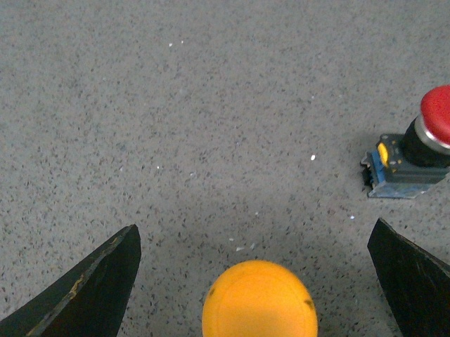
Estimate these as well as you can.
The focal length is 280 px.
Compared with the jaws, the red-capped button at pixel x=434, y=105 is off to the right.
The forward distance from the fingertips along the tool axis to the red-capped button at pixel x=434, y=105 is 0.058 metres.
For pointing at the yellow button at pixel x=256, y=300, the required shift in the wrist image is down.
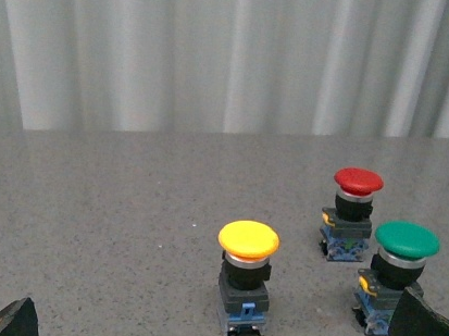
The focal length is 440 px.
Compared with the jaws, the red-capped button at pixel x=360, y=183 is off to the right.
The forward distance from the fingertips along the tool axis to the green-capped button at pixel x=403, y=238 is 0.150 metres.
